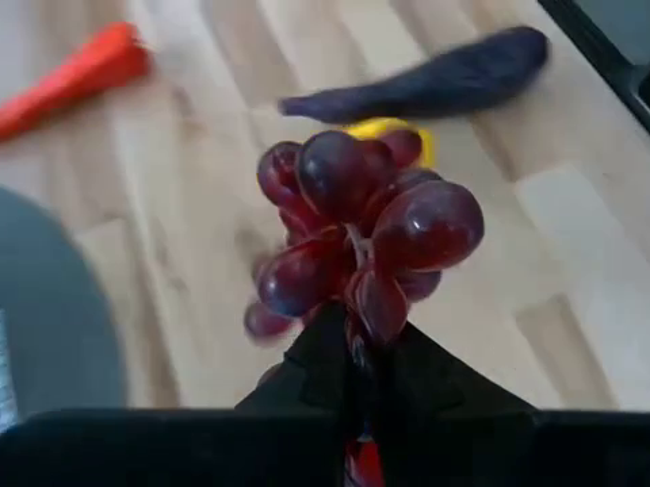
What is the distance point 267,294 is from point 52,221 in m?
0.24

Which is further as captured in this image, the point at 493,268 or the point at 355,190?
the point at 493,268

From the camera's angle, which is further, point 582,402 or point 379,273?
point 582,402

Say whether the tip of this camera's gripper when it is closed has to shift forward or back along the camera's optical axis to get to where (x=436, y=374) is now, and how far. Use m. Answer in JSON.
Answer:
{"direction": "back", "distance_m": 0.041}

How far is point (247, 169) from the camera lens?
0.922 ft

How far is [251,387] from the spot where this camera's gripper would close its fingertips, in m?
0.14

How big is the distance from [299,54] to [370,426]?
283 millimetres

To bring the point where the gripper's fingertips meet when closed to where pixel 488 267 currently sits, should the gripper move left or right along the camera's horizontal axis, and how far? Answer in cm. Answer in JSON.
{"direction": "right", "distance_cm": 8.1}

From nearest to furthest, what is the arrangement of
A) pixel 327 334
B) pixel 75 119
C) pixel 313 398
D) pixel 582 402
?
pixel 313 398
pixel 327 334
pixel 582 402
pixel 75 119

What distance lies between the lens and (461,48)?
0.26 metres

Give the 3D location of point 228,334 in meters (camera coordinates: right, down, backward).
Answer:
(-0.054, 0.051, -0.242)

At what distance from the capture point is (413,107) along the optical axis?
0.27 m

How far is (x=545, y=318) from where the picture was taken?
0.23m

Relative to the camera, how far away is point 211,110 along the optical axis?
0.30 meters

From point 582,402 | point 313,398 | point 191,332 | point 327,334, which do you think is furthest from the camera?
point 191,332

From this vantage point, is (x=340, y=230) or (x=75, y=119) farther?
(x=75, y=119)

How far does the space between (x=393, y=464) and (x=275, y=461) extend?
4.8 centimetres

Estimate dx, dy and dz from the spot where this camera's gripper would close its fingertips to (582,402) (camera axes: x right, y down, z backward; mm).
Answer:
(117, 58, -104)

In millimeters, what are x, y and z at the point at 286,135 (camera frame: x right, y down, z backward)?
(-25, -70, -288)

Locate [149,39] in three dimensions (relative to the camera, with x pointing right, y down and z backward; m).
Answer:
(-0.133, -0.155, -0.332)

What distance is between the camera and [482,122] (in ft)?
0.91

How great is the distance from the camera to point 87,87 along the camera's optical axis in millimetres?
302

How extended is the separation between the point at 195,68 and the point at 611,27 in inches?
11.37

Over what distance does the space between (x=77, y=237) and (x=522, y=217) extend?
270 millimetres

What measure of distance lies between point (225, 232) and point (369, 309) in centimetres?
19.2

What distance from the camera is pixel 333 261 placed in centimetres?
10.0

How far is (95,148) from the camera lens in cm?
29.9
